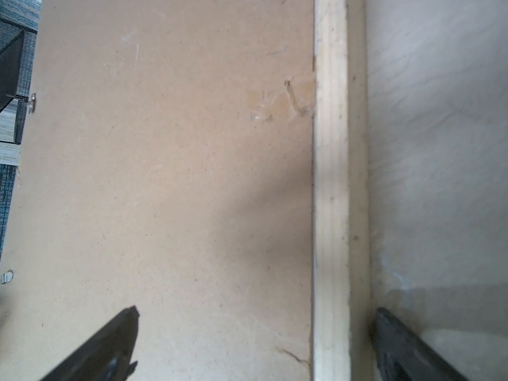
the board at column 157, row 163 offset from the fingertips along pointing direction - 3.5 inches
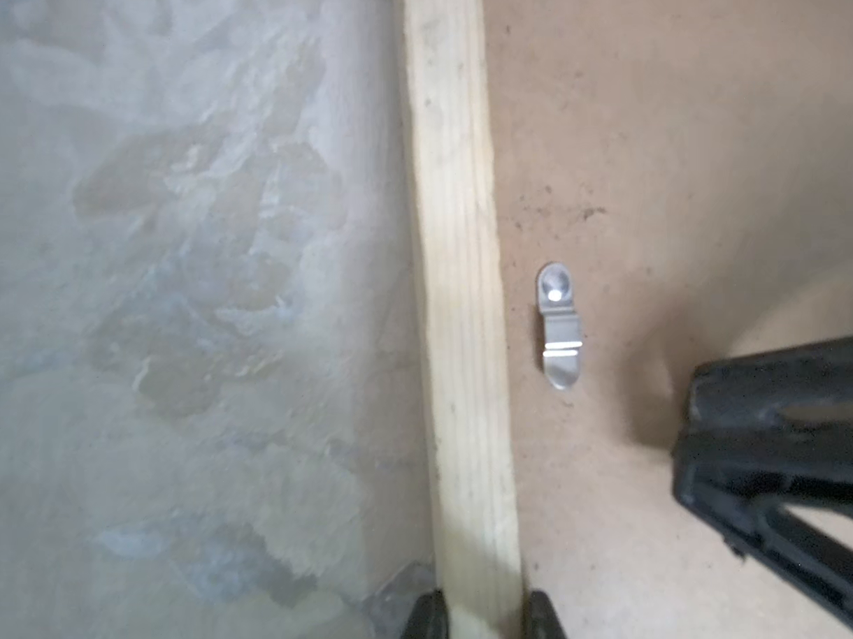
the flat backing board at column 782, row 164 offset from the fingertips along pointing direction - 2.4 inches
